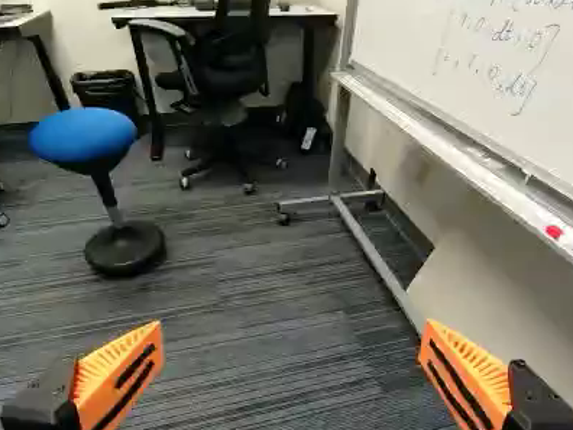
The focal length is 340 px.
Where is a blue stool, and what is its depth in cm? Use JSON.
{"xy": [86, 142], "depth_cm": 105.4}
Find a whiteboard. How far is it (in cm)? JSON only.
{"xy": [557, 20], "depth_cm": 55.2}
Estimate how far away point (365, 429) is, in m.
0.97
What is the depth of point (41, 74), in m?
2.29
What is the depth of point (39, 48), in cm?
198.1
